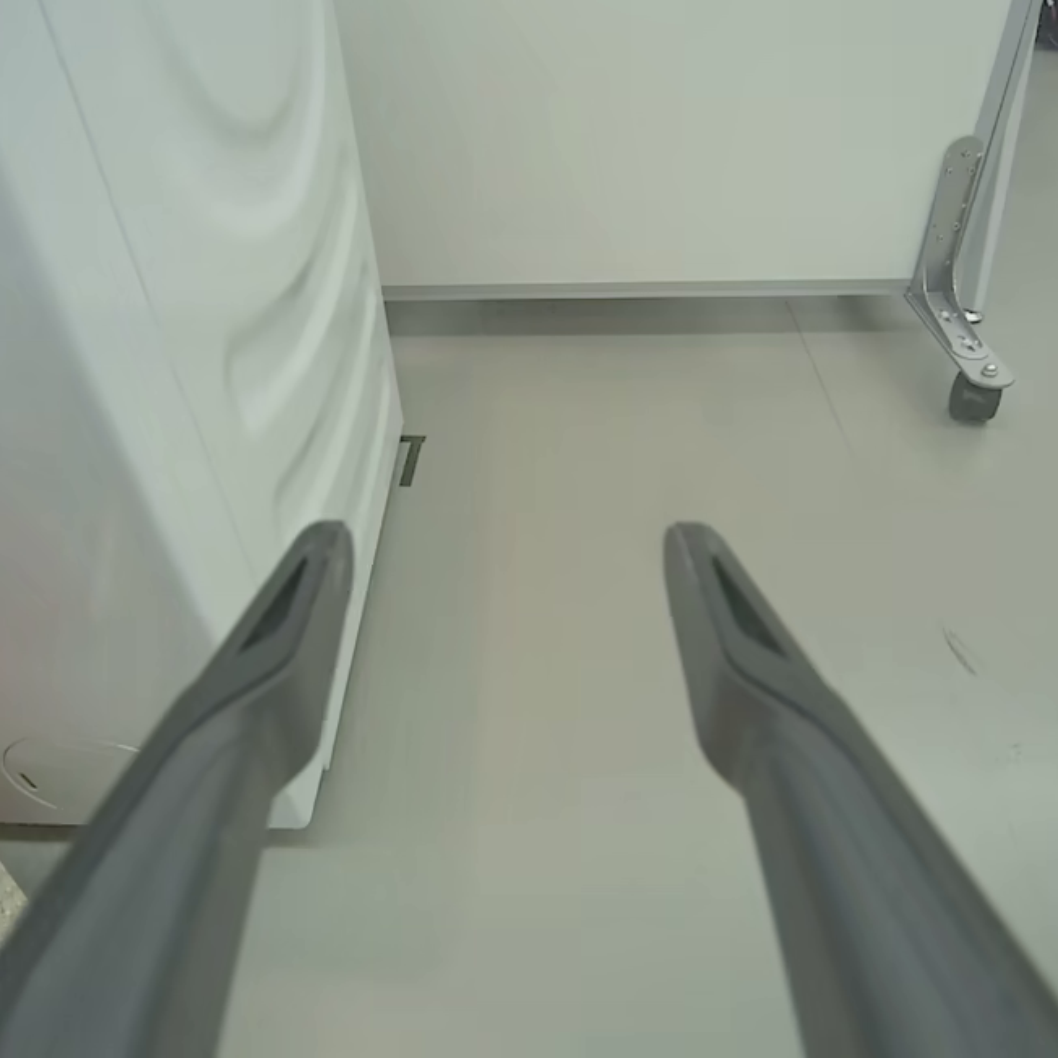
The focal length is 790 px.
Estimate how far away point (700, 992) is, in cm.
45.2
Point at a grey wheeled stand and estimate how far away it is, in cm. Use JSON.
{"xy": [935, 284], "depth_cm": 90.4}
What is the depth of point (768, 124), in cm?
80.2
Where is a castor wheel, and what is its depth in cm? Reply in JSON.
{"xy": [971, 403], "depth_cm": 80.7}
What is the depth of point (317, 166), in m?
0.574
